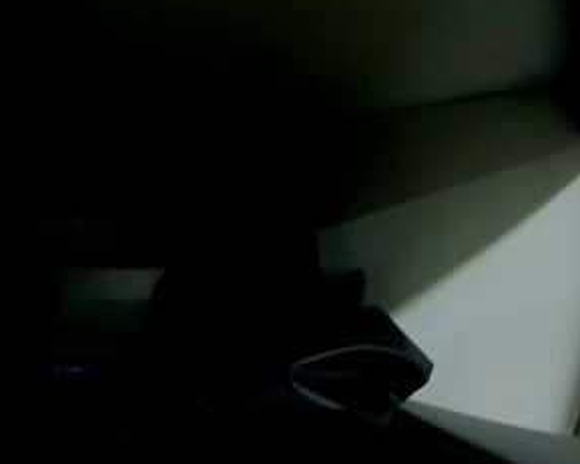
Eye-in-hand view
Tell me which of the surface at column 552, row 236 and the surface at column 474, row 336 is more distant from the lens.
The surface at column 474, row 336, I'd say.

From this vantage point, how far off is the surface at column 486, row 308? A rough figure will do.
The camera is 17cm from the surface at column 486, row 308.

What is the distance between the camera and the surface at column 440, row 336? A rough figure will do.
18cm from the camera.

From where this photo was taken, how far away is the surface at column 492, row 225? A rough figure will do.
I'd say 16cm.

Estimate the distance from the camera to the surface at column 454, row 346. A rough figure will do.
It's roughly 18cm from the lens.

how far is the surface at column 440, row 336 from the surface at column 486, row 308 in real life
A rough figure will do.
It comes to 4cm.

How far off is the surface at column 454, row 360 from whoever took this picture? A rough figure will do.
The surface at column 454, row 360 sits about 18cm away.

